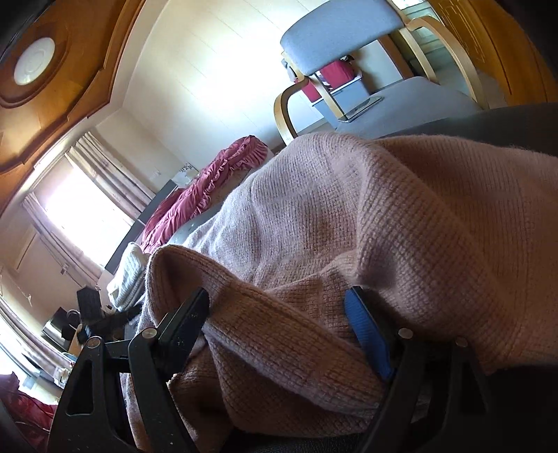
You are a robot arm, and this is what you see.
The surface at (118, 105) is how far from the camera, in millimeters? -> It's 2756 mm away.
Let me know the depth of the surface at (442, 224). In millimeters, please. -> I'd estimate 71 mm.
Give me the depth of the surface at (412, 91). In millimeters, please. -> It's roughly 397 mm from the lens.
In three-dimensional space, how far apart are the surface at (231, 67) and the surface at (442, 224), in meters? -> Best guess: 2.930 m.
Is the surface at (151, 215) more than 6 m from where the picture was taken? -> No
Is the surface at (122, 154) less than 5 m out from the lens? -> Yes
